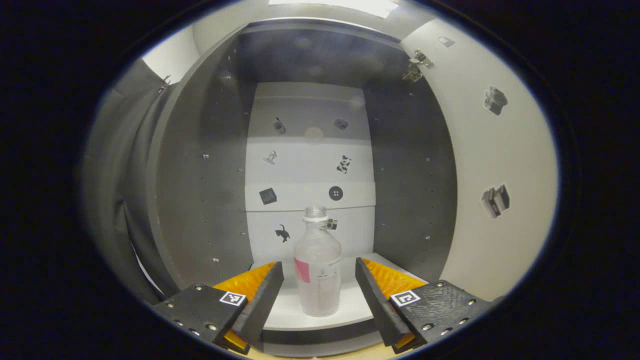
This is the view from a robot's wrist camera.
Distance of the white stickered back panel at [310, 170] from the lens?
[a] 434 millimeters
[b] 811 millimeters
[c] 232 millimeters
a
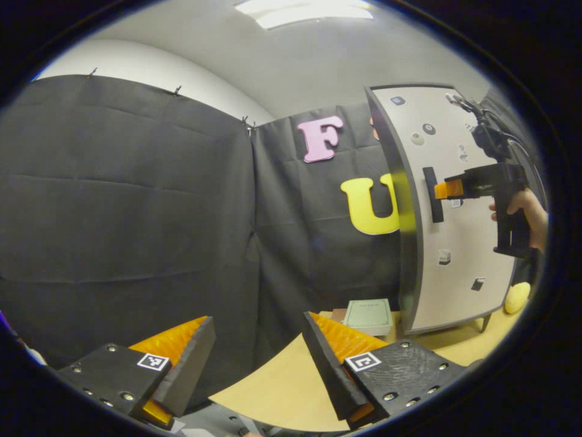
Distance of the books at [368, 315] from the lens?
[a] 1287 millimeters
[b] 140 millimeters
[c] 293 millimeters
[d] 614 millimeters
d
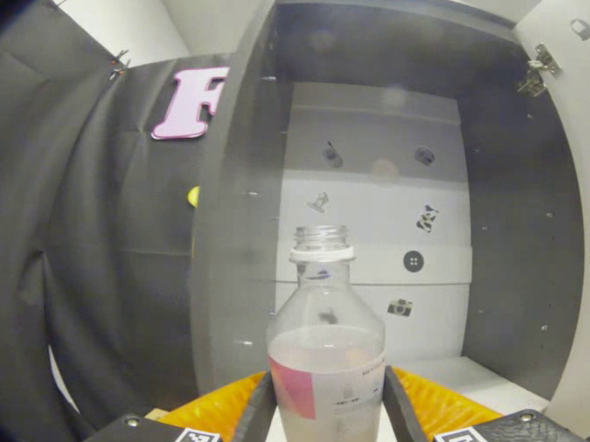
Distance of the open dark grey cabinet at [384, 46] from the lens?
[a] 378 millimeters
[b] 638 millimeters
a
